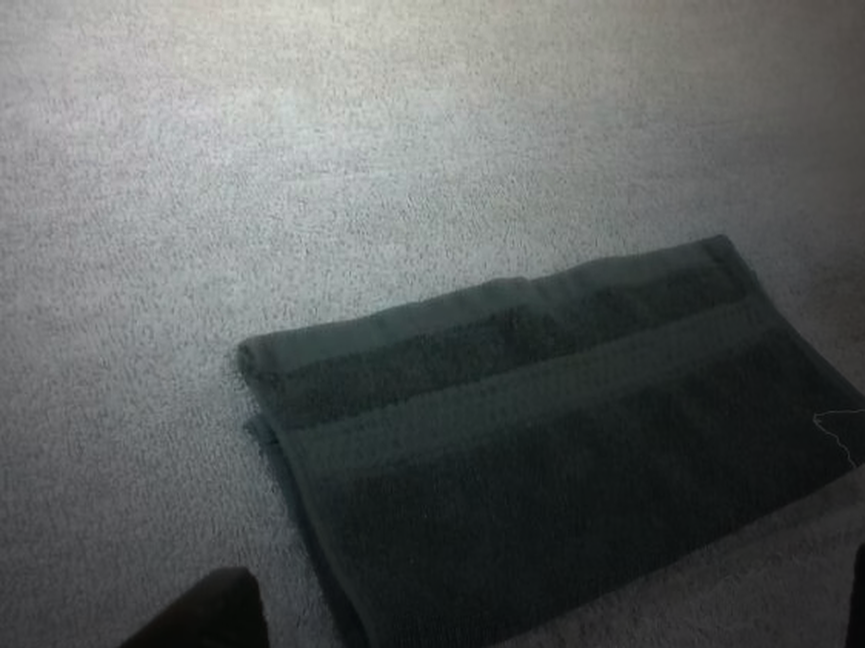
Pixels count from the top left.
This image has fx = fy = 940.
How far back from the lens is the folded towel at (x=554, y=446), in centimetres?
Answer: 40.9
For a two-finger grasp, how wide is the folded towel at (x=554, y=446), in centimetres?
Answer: 14.6
